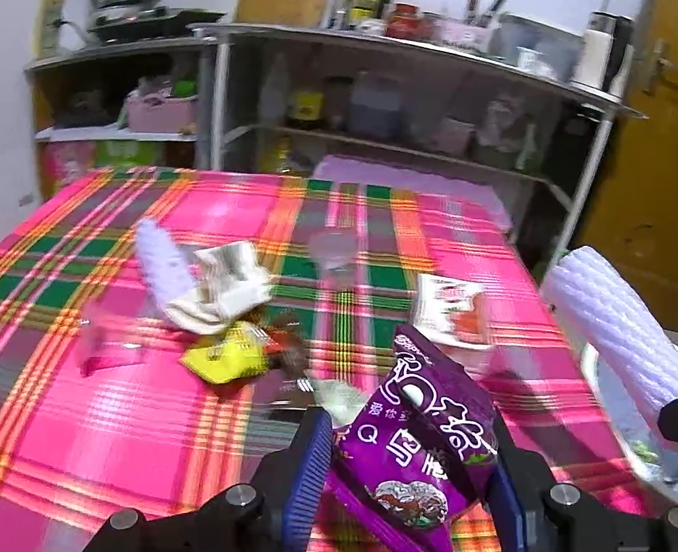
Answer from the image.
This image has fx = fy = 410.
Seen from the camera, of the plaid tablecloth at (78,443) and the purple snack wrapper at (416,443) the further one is the plaid tablecloth.
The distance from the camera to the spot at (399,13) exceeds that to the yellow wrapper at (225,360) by eighty-eight centimetres.
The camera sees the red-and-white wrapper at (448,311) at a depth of twenty-six centimetres.
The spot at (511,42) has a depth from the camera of ninety-seven centimetres.
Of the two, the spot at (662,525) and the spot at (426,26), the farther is the spot at (426,26).
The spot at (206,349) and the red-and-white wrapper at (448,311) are sixteen centimetres apart.
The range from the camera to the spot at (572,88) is eighty-one centimetres.
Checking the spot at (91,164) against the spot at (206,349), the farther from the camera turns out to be the spot at (91,164).
